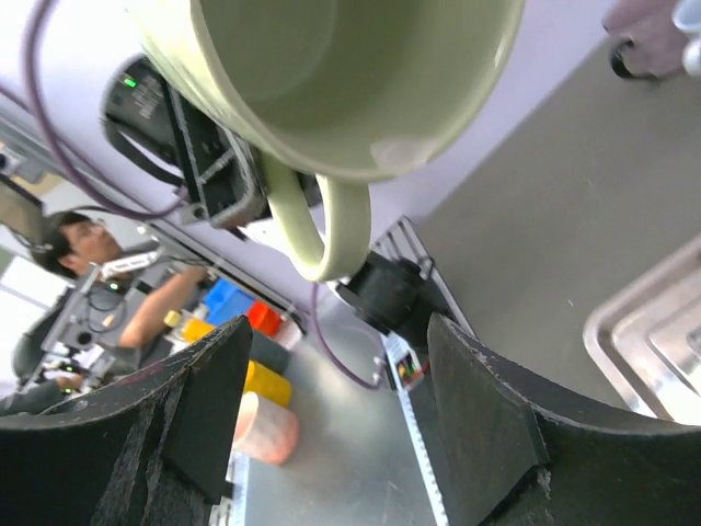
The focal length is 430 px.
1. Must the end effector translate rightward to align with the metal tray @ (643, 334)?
Yes.
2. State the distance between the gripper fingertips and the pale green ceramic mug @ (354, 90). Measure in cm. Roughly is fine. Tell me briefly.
The pale green ceramic mug @ (354, 90) sits 8cm from the gripper's fingertips.
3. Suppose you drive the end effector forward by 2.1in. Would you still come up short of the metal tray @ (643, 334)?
Yes.
